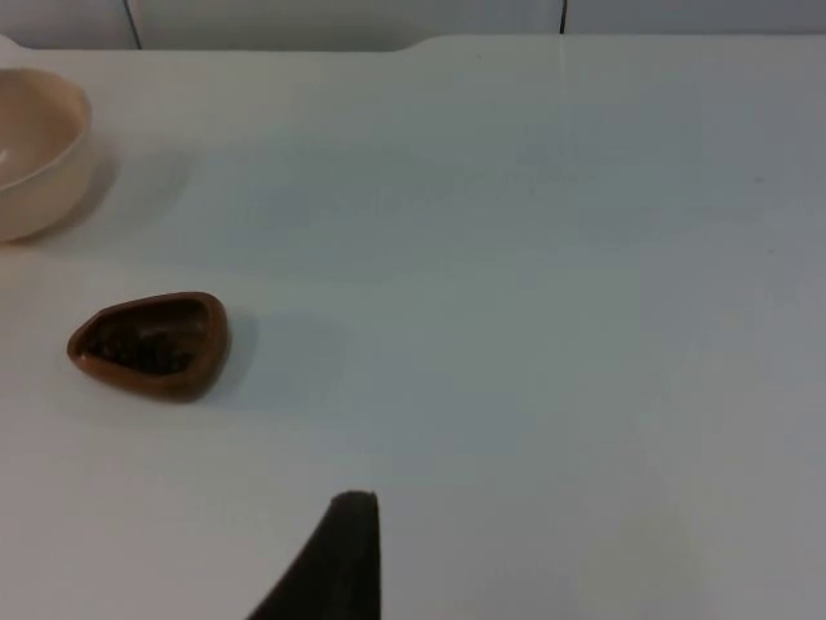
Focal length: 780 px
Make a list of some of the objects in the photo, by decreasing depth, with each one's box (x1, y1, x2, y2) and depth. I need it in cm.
1. beige bowl: [0, 68, 93, 242]; 61.0 cm
2. brown wooden bowl: [67, 292, 228, 400]; 49.5 cm

